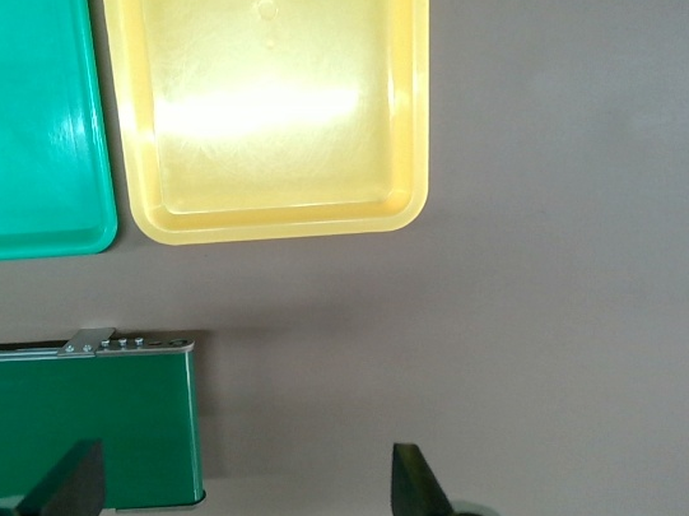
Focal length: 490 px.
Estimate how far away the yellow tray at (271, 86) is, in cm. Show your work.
True size ≈ 26.4 cm
Opposite edges: (119, 106), (427, 106)
Size in the image = 427 - 119 = 308 px
Depth = focal length × true size / size in the image = 490 × 26.4 / 308 = 42.0 cm
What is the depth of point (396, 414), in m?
0.516
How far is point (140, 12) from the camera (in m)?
0.416
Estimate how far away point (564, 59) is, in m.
0.443
